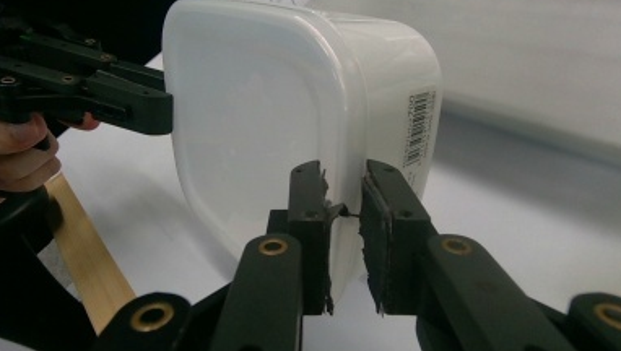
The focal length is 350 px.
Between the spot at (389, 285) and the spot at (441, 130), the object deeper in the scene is the spot at (441, 130).
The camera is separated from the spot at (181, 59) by 18 cm.
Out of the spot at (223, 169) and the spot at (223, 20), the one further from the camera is the spot at (223, 169).
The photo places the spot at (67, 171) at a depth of 38 cm.
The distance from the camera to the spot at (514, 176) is 21 cm.
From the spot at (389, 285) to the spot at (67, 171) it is 42 cm.
